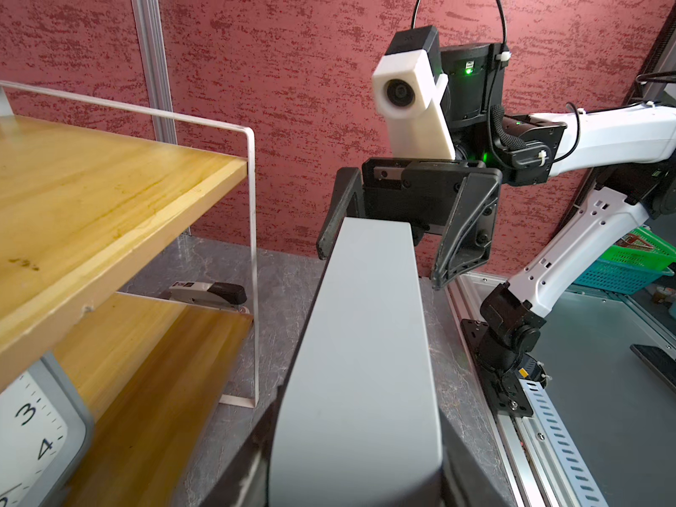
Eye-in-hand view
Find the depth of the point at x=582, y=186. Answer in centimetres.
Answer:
The point at x=582, y=186 sits about 67.0 cm away.
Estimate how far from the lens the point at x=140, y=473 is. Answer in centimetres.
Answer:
The point at x=140, y=473 sits about 20.8 cm away.
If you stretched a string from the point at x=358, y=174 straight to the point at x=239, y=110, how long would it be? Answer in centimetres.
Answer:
Just about 55.6 cm.
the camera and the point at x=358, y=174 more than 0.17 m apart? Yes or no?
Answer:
Yes
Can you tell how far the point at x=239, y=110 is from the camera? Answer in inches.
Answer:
Around 26.4 in.
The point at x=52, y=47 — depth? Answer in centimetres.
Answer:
About 44.3 cm.
